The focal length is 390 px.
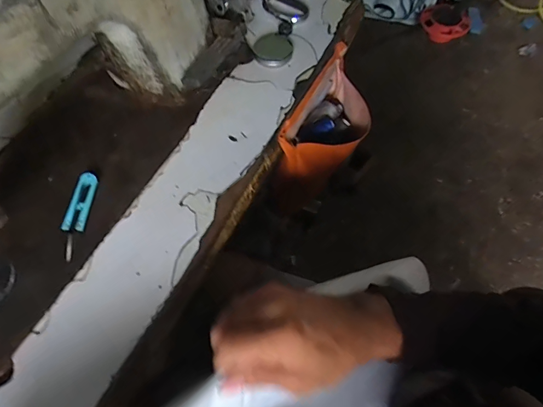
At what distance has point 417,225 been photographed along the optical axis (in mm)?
1175

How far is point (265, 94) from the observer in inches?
19.97

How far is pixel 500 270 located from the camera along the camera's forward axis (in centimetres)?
119.4

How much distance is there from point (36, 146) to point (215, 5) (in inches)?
11.92

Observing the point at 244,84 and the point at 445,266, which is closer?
the point at 244,84

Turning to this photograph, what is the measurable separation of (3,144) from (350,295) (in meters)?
0.455

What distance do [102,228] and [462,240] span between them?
3.653 ft

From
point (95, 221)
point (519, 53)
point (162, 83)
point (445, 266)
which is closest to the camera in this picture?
point (95, 221)

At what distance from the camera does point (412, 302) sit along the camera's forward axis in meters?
0.391

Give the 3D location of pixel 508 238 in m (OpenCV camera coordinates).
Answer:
(0.741, 0.110, 1.212)

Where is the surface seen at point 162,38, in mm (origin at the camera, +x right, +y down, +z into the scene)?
(-121, -184, 431)

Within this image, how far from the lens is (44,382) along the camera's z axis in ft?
1.140

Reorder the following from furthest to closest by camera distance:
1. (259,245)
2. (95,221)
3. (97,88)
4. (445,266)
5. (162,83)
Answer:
(445,266)
(259,245)
(97,88)
(162,83)
(95,221)

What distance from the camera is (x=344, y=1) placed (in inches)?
23.76

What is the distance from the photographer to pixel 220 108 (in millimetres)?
498

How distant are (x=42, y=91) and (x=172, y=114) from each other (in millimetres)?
189

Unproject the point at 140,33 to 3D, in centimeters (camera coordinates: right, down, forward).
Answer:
(-13.7, -17.9, 40.7)

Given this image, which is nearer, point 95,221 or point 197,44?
point 95,221

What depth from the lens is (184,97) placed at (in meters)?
0.517

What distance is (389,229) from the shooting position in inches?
46.67

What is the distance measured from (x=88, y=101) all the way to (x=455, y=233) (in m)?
1.080

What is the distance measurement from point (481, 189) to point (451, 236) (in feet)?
0.597
